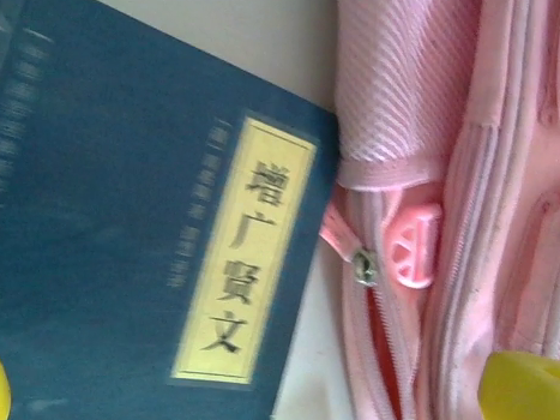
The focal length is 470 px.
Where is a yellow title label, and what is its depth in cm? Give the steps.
Location: (240, 251)
Opposite edges: (210, 379), (280, 130)
Apparent span = sqrt((280 - 210)^2 + (379 - 130)^2) = 259 px
Actual span ≈ 9.1 cm
Depth = focal length * actual span / apparent span = 470 * 9.1 / 259 = 16.5 cm
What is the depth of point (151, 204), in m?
0.147
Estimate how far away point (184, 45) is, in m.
0.147
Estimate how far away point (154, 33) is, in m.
0.142
